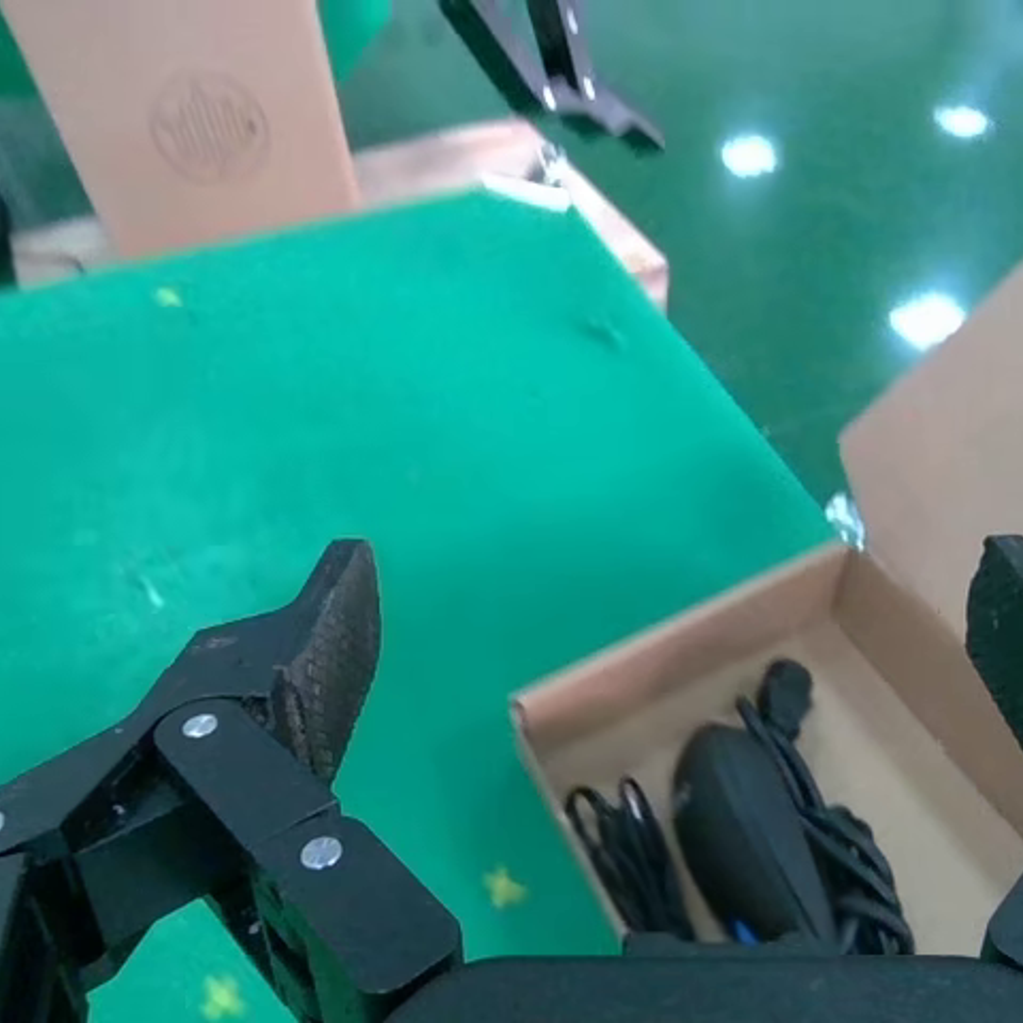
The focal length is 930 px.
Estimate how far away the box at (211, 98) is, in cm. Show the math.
True size ≈ 36.2 cm
Endpoints: (60, 132), (330, 73)
Size in pixels = sqrt((330 - 60)^2 + (132 - 73)^2) = 276 px
Depth = focal length * true size / size in pixels = 930 * 36.2 / 276 = 122.0 cm
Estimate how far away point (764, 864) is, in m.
0.334
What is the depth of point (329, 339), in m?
0.609
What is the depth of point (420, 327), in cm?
62.1
